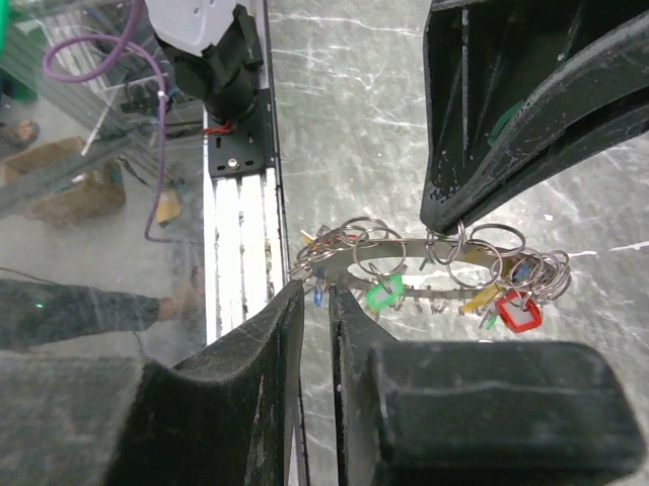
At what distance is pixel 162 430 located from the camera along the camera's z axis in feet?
0.119

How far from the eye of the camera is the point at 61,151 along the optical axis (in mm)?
543

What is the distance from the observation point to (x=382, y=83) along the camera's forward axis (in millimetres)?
493

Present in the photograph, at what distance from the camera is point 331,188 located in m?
0.463

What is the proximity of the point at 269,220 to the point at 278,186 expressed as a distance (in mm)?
43

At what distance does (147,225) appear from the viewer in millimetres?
492

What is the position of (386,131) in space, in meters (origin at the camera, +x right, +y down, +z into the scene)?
(0.065, -0.130, 0.474)

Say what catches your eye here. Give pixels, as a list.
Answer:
- red plastic tag (512, 312)
- green plastic tag (383, 296)

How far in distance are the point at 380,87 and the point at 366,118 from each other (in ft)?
0.153

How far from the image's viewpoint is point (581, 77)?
8.2 centimetres

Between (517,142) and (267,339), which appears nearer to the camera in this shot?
(267,339)

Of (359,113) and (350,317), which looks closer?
(350,317)

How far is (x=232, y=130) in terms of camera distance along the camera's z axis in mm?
489

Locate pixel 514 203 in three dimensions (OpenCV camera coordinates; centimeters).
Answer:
(19.7, -4.0, 42.9)

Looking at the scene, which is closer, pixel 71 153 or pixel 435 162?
pixel 435 162

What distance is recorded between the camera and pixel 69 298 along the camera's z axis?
1.578 feet

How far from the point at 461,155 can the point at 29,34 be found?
29.49 inches

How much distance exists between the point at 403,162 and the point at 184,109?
0.298 m
